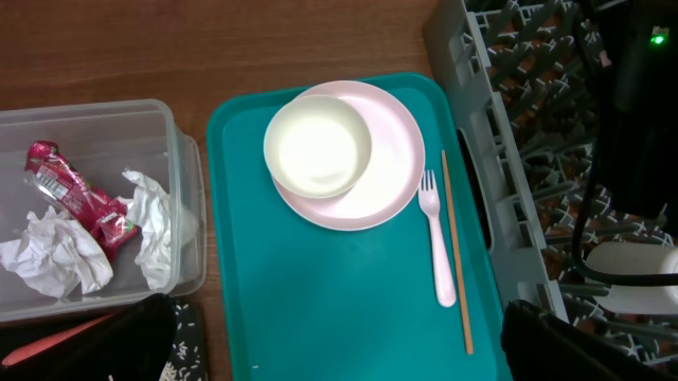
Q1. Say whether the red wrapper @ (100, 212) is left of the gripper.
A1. Yes.

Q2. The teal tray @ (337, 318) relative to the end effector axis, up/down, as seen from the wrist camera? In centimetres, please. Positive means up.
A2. -22.7

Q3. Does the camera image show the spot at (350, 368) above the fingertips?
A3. No.

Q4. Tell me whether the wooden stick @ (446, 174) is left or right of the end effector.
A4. right

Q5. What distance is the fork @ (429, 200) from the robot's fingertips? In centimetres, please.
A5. 33.8

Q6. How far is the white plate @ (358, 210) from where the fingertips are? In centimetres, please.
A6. 31.6

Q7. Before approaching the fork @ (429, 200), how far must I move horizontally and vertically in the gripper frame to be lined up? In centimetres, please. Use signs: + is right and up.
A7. [10.8, -12.0]

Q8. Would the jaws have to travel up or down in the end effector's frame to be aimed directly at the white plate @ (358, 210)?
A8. down

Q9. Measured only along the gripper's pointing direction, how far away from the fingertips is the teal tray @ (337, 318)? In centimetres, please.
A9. 21.5

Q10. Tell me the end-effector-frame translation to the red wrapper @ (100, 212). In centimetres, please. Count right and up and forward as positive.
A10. [-25.4, -10.7, 24.4]

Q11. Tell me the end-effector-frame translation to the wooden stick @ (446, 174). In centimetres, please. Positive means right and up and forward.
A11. [13.1, -9.6, 32.1]

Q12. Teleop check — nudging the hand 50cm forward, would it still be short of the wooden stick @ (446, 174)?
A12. No.

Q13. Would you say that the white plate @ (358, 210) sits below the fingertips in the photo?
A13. No.

